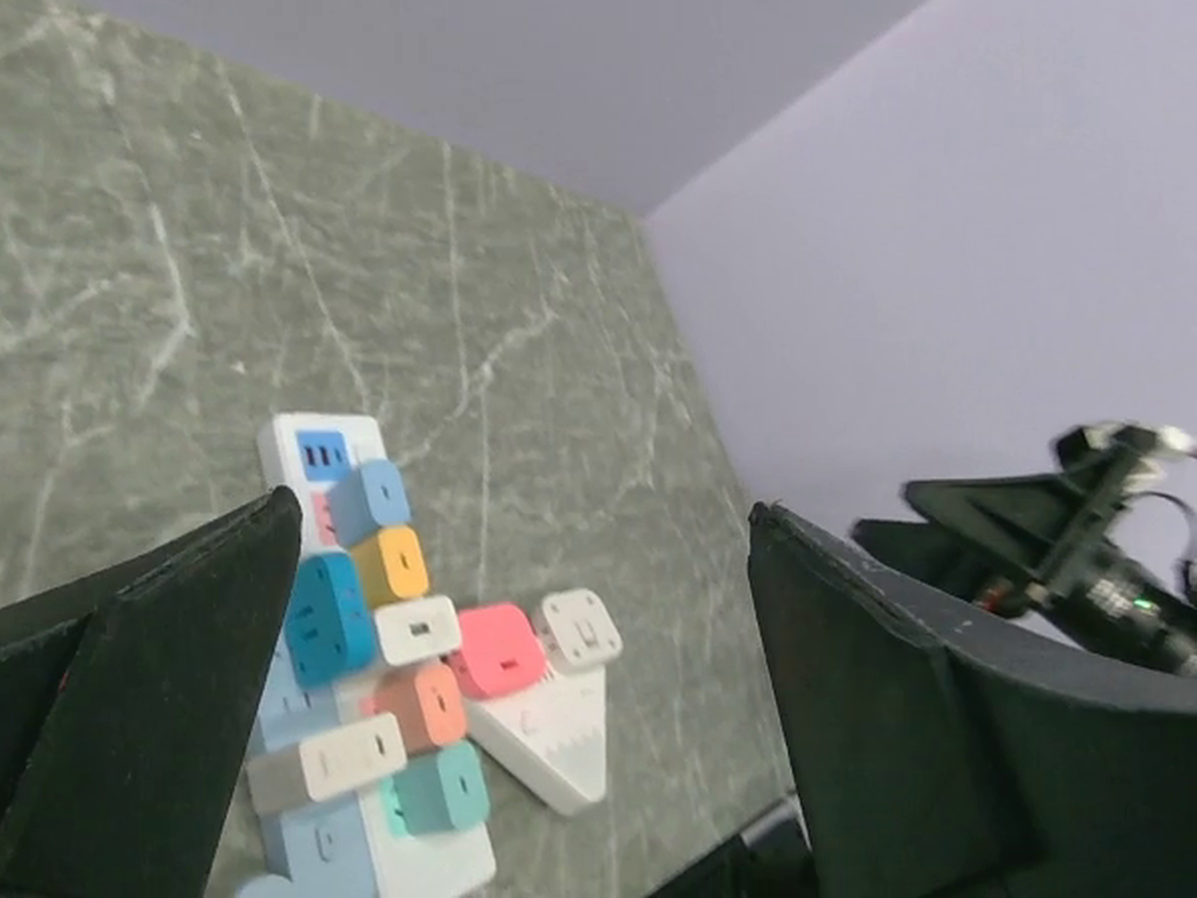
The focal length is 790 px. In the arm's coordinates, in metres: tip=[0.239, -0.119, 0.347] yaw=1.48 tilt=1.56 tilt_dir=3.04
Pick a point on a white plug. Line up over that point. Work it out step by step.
White plug: at (343, 758)
Where the gripper would land: (21, 804)
Error right in the picture ≈ 0.108 m
Error up in the picture ≈ 0.025 m
Picture right, in the arm's axes = (cos(yaw), sin(yaw)) = (cos(1.48), sin(1.48)) = (0.091, 0.996)
Picture up, in the arm's axes = (-sin(yaw), cos(yaw)) = (-0.996, 0.091)
Move = error right × picture right + error up × picture up = 0.108 × (0.091, 0.996) + 0.025 × (-0.996, 0.091) = (-0.015, 0.110) m
Target = tip + move = (0.239, -0.119) + (-0.015, 0.110) = (0.224, -0.009) m
Length of the move = √((-0.015)² + 0.110²) = 0.111 m
Lined up before the move (within 0.02 m)? 0.111 ≥ 0.02, so no
